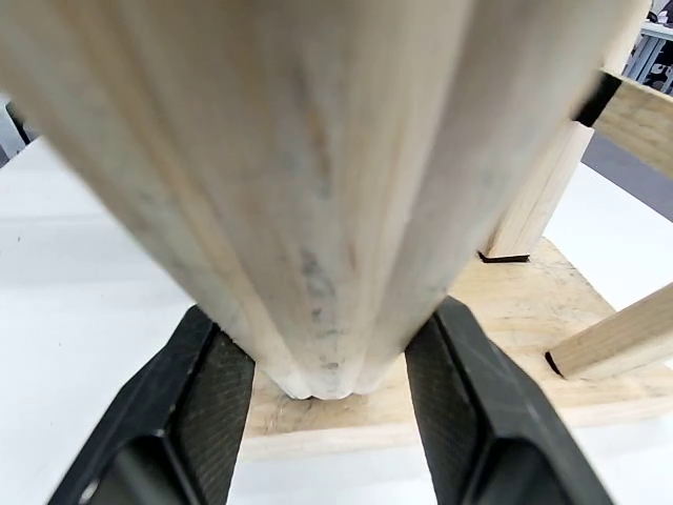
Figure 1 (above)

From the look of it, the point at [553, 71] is 0.031 meters from the camera.
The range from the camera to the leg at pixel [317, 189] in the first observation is 0.040 meters.
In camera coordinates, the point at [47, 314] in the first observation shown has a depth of 0.205 meters.
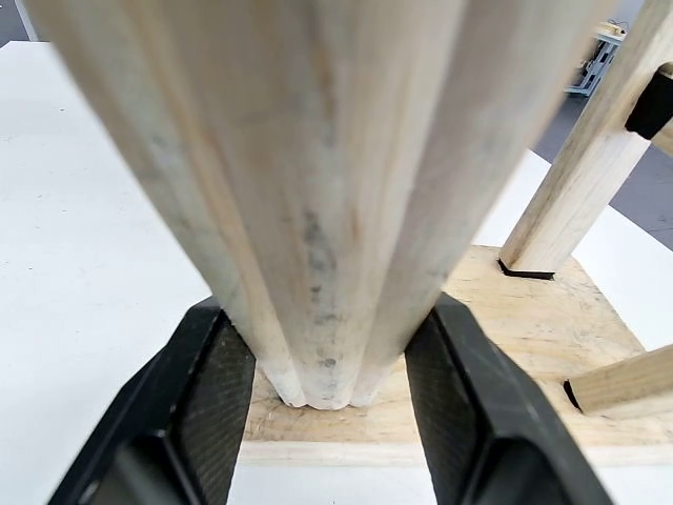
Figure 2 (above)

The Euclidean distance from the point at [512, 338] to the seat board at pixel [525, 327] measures 0.013 meters.
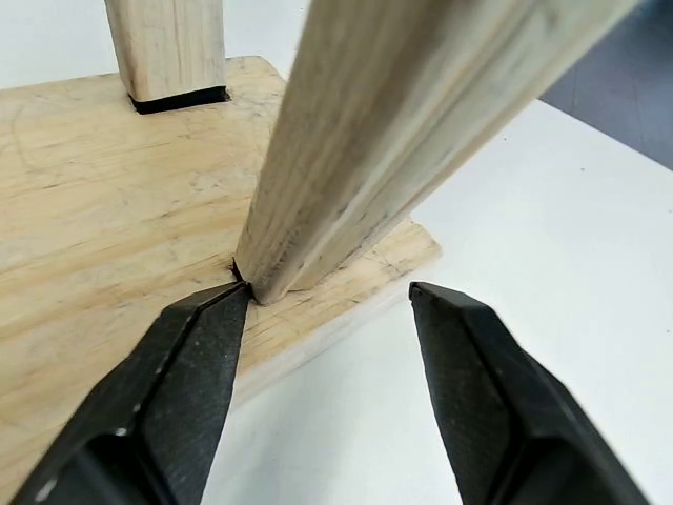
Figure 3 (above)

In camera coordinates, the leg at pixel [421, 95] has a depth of 0.043 meters.
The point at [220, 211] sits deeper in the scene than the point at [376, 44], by 0.083 meters.
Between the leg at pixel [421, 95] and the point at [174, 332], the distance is 0.062 meters.
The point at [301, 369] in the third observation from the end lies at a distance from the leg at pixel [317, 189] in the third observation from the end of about 0.058 meters.
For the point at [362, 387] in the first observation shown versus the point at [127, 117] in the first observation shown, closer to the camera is the point at [127, 117] in the first observation shown.
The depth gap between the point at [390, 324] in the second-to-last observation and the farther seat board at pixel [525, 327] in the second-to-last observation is 0.117 meters.
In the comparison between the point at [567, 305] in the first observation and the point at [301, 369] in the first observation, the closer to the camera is the point at [301, 369] in the first observation.
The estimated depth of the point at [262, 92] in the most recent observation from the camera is 0.176 meters.
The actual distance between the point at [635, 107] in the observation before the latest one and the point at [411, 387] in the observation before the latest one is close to 0.178 meters.
